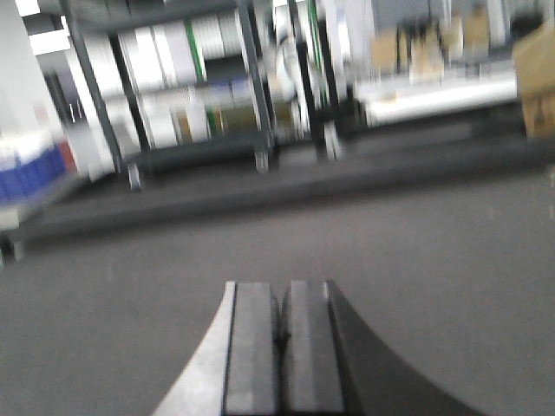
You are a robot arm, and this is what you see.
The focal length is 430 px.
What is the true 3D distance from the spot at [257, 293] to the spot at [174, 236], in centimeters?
~99.0 cm
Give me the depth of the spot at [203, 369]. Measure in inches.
The depth is 3.2 in.
